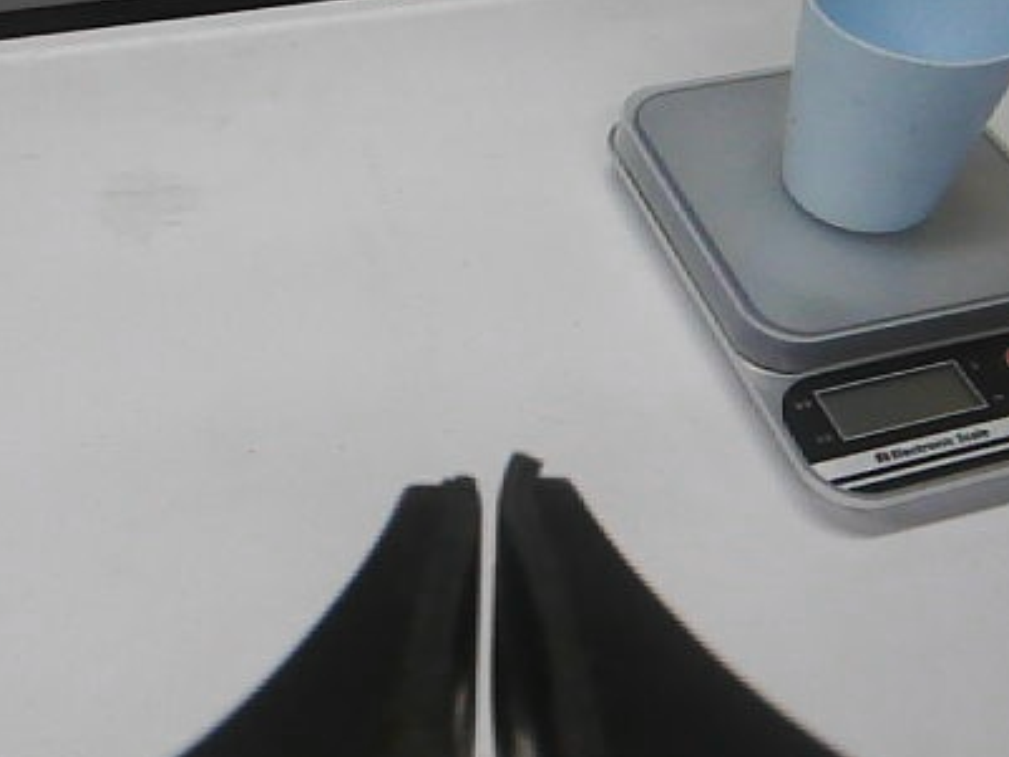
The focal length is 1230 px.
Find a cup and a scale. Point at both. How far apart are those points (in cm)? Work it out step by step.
Cup: at (917, 31), depth ≈ 44.2 cm
Scale: at (954, 350), depth ≈ 42.9 cm
Offset in the image plane ≈ 11.4 cm
Depth offset = 44.2 − 42.9 = 1.3 cm
Total distance = √(offset in the image plane² + depth offset²) = √(11.4² + 1.3²) = 11.5 cm
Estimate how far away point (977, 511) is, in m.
0.408
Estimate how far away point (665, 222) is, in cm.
46.7
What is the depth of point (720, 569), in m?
0.388
